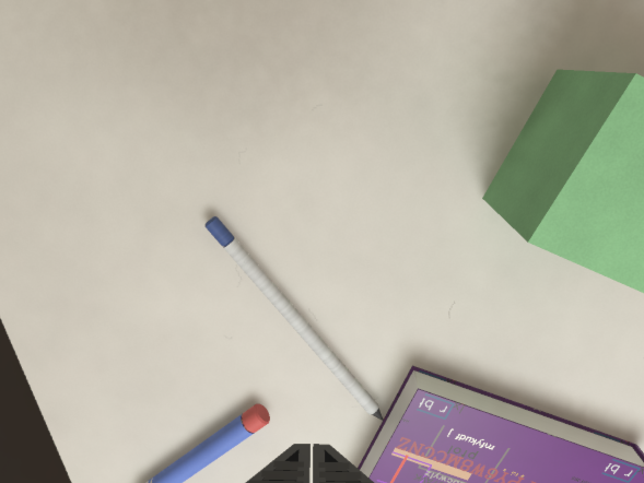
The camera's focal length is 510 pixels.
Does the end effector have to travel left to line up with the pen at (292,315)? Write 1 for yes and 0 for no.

1

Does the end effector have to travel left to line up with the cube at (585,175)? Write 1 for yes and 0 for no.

0

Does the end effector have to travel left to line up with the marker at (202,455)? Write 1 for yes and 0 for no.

1

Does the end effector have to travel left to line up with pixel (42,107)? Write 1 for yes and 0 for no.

1

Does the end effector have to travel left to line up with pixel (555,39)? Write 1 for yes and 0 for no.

0

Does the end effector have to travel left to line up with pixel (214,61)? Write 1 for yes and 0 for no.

1

